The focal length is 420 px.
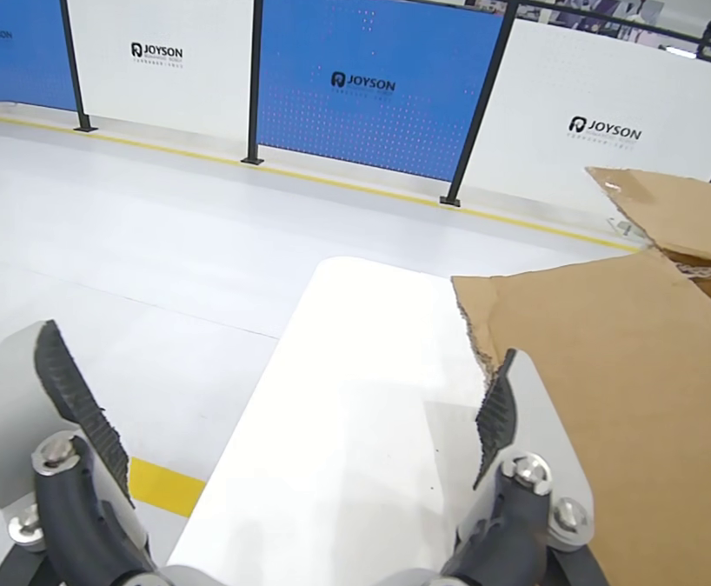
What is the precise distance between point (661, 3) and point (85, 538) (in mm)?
5669

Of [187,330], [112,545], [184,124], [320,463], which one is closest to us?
[112,545]

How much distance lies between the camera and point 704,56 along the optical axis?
8.592ft

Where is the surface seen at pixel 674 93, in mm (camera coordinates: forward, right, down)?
(2593, 1797, -1123)

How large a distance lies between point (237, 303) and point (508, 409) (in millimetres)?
1549

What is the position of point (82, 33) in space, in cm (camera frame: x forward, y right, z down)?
(282.2, -194.0, -187.9)

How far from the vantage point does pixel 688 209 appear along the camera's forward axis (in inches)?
12.49

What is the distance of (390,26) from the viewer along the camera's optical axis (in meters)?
2.604

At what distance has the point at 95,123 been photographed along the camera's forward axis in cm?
312.5

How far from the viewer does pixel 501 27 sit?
8.379ft

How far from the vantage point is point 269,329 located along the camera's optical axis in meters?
1.477

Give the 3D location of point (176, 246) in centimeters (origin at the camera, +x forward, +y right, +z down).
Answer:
(184.8, -82.1, -21.9)

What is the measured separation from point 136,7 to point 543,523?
11.865ft

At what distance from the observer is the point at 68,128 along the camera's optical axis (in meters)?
3.004

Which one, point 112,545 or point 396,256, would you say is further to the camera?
point 396,256

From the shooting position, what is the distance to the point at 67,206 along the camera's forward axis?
1.969 meters

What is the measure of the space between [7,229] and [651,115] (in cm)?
349.9

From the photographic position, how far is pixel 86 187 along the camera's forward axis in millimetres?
2196

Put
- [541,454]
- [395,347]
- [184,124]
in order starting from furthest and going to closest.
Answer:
[184,124], [395,347], [541,454]

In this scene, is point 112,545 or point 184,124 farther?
point 184,124

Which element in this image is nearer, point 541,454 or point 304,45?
point 541,454

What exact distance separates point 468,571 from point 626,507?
4.36 inches

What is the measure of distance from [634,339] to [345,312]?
26.7 centimetres
